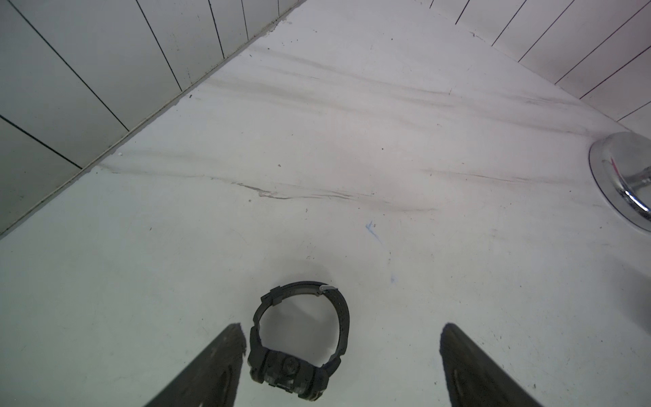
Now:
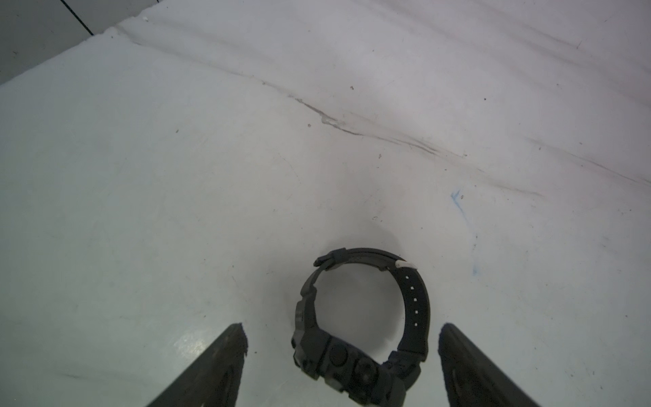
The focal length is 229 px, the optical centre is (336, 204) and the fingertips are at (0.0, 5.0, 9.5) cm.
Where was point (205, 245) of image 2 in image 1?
[179, 308]
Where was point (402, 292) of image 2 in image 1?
[336, 309]
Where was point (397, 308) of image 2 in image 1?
[334, 323]
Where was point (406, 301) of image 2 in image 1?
[338, 315]
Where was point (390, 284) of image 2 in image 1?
[327, 305]
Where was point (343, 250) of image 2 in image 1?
[278, 288]
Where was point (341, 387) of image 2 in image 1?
[274, 380]
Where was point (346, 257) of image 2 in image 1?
[282, 292]
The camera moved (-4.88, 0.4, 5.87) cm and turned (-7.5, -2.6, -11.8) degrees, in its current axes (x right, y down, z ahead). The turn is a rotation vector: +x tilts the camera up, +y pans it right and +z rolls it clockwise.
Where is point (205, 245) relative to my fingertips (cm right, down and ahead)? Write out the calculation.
In image 1: (179, 308)
Lens distortion: small
Without the rotation = (179, 308) rotated by (7.5, 2.6, 11.8) degrees = (186, 241)
Parallax in x = 186 - 205 = -19 px
Pixels from centre = 186 - 336 = -150 px
Depth = (focal length × move right - pixels from centre × move ahead) / parallax = (229 × (-4.88) - (-150) × 5.87) / (-19) = (-1117.52 - (-880.5)) / (-19) = -237.02 / (-19) = 12.5 cm
Right of the camera ≈ -7.2 cm
Down from the camera ≈ 2.1 cm
From the fingertips = (right, down, depth) - fingertips = (-7.2, 2.1, 12.5) - (0.0, 5.0, 9.5) = (-7.2, -2.9, 3.0) cm
Is that point where the fingertips would close? no
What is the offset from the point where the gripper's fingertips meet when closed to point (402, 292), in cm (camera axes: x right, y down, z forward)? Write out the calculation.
In image 1: (336, 309)
Lens distortion: small
Without the rotation = (336, 309) rotated by (7.5, 2.6, 11.8) degrees = (329, 274)
Parallax in x = 329 - 402 = -73 px
Pixels from centre = 329 - 336 = -7 px
Depth = (focal length × move right - pixels from centre × move ahead) / parallax = (229 × (-4.88) - (-7) × 5.87) / (-73) = (-1117.52 - (-41.09)) / (-73) = -1076.43 / (-73) = 14.7 cm
Right of the camera ≈ 4.2 cm
Down from the camera ≈ 5.3 cm
From the fingertips = (right, down, depth) - fingertips = (4.2, 5.3, 14.7) - (0.0, 5.0, 9.5) = (4.2, 0.3, 5.2) cm
Is that point where the fingertips would close? no
